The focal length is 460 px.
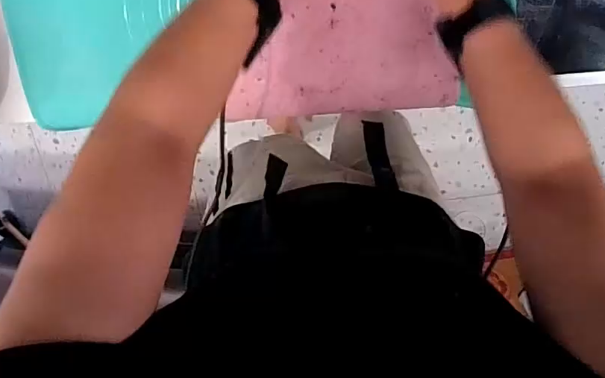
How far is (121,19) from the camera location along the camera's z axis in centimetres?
45.8

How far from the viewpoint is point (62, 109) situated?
1.710 feet

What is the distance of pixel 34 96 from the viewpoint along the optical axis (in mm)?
513

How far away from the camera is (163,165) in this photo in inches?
10.71

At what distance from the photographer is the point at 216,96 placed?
32.0 centimetres

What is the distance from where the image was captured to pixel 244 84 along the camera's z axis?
0.50 meters
